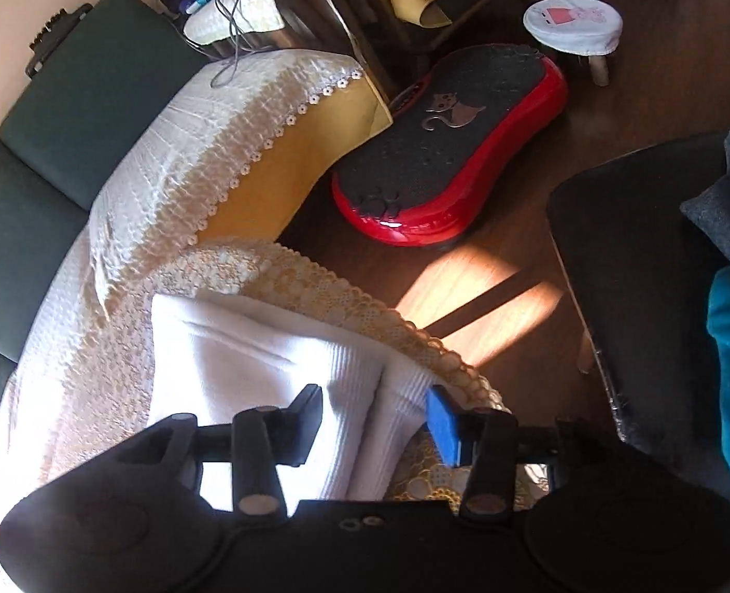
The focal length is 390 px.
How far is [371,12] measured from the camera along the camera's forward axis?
690 mm

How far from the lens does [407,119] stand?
803 mm

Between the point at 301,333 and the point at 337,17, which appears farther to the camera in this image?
the point at 337,17

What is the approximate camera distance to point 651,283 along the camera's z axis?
6.49 inches

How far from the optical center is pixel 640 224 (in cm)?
18.1

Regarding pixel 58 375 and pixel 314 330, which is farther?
pixel 58 375

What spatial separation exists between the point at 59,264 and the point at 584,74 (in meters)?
1.62

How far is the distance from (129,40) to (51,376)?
96.8 centimetres

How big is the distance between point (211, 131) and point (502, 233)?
0.59 meters

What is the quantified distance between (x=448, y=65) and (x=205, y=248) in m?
0.82

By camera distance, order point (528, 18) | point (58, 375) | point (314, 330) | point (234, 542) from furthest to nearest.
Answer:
point (528, 18) → point (58, 375) → point (314, 330) → point (234, 542)

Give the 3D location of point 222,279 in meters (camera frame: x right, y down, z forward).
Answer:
(-0.118, -0.015, 0.304)

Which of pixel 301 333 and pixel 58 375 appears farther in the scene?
pixel 58 375

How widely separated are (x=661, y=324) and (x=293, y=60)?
726mm

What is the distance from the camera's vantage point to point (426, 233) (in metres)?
0.70

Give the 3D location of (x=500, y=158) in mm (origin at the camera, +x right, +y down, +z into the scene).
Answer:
(264, -271, 691)

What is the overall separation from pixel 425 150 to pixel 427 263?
231 millimetres

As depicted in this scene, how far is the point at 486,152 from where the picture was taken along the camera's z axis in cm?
67.2

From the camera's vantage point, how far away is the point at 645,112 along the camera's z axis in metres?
0.65

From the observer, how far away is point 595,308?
0.18 metres

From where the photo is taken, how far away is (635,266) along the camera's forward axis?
0.575 feet

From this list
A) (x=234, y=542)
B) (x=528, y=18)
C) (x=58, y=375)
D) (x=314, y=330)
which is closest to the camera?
(x=234, y=542)

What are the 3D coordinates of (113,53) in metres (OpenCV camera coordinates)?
(-0.763, -0.734, 0.805)
